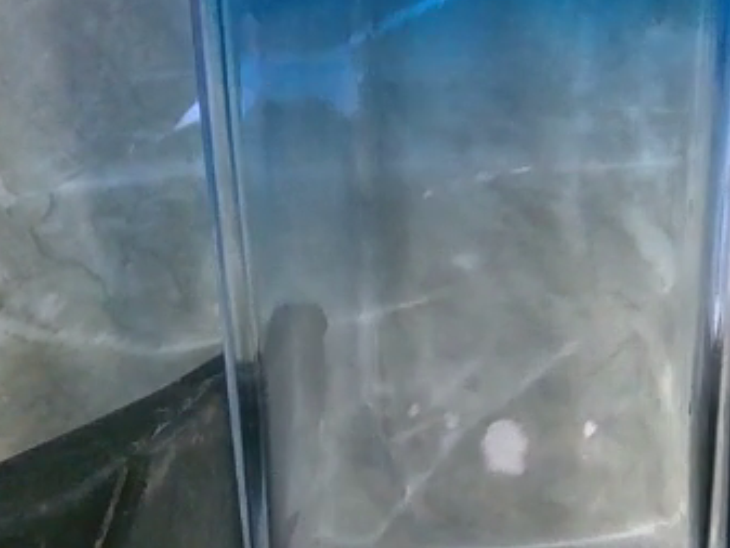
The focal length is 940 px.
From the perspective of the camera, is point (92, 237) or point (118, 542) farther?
point (92, 237)

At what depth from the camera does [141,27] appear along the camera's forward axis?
6.01 inches

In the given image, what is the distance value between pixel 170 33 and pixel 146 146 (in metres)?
0.018

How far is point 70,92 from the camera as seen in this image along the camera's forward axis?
0.150m

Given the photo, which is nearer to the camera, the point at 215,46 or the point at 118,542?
the point at 118,542

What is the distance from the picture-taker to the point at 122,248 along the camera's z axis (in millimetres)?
157

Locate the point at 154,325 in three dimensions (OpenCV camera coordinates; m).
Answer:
(-0.033, 0.008, 0.162)

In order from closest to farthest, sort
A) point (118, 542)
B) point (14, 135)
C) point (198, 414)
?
point (118, 542) → point (198, 414) → point (14, 135)

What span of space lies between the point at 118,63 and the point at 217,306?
4.2cm

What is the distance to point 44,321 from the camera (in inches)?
6.06

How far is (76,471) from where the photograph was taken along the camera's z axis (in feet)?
0.306

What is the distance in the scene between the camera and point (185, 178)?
0.523ft

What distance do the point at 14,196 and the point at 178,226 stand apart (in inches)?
0.95

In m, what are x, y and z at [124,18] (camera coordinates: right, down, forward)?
(-0.036, -0.039, 0.151)

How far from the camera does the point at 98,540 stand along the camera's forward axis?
0.085 m

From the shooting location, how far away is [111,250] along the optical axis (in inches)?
6.16

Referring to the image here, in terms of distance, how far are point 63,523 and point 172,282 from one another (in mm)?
84
